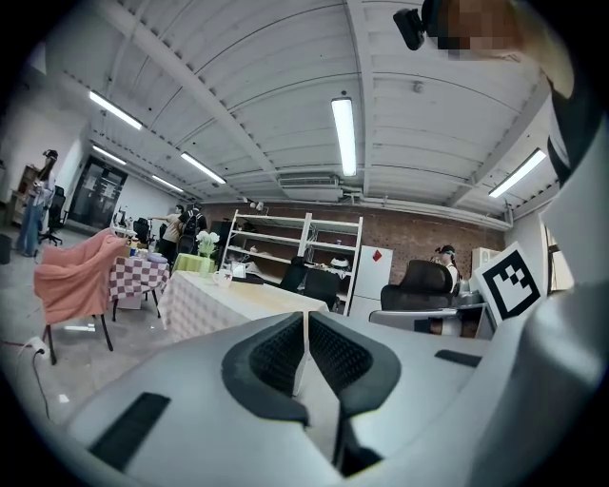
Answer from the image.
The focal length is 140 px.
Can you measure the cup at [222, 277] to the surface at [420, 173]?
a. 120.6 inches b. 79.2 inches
a. 120.6 inches
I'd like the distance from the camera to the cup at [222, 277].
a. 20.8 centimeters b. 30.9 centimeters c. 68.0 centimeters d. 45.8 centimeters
c. 68.0 centimeters
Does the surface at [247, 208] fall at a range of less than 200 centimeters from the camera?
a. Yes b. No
b. No
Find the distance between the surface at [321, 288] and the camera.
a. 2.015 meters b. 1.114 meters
a. 2.015 meters
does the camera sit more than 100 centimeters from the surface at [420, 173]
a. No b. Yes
b. Yes
